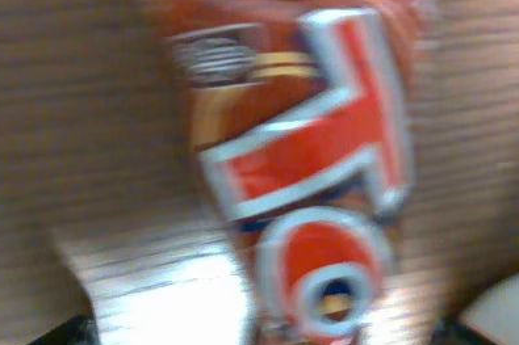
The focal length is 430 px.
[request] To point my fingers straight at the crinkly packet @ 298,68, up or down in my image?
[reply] up
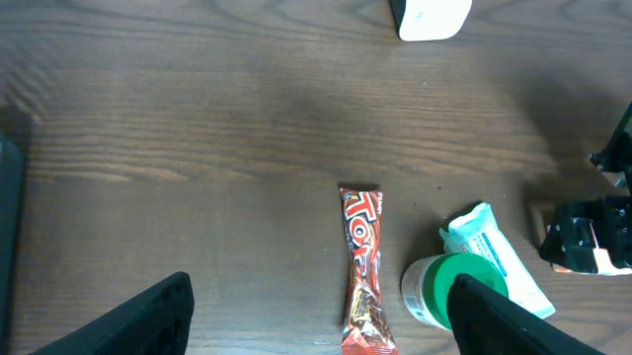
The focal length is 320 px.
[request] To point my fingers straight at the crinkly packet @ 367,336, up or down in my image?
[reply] down
